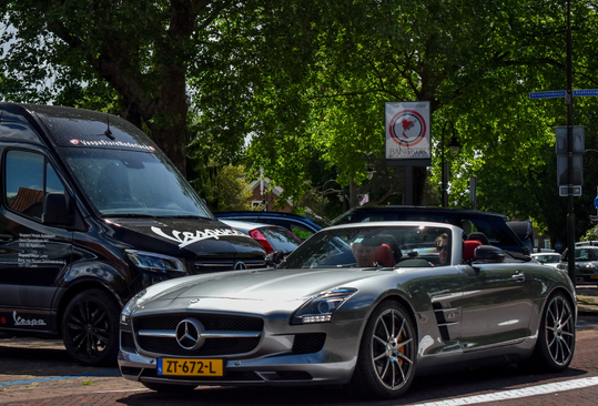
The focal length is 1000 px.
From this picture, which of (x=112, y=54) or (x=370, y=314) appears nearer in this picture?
(x=370, y=314)

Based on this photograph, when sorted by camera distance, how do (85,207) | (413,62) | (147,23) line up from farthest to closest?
(413,62), (147,23), (85,207)

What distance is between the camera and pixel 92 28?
20.1 meters

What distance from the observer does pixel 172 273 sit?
33.0 feet

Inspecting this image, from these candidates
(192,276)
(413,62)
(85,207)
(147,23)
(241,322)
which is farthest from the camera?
(413,62)

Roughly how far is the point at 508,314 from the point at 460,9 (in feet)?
71.8

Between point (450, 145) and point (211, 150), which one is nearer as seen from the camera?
point (211, 150)

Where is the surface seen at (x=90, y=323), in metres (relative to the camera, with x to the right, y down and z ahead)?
(-2.11, 1.22, 10.09)

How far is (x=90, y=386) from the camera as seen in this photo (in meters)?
8.68

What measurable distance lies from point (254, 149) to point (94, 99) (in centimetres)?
702

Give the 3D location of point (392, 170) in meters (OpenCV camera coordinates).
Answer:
(6.37, -2.24, 68.14)

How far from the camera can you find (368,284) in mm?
7228

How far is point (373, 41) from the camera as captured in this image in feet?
97.5

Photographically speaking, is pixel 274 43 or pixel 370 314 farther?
pixel 274 43

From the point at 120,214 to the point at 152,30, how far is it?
11.1m

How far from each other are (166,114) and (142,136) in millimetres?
9215

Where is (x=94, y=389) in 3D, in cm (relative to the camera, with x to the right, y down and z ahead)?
(-173, 159, 845)

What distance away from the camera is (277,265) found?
346 inches

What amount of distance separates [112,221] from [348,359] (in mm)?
4197

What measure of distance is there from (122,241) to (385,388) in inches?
153

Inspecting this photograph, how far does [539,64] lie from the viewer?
106 feet

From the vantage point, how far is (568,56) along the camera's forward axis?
24.3 m

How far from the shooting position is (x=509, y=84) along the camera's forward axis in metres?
32.1
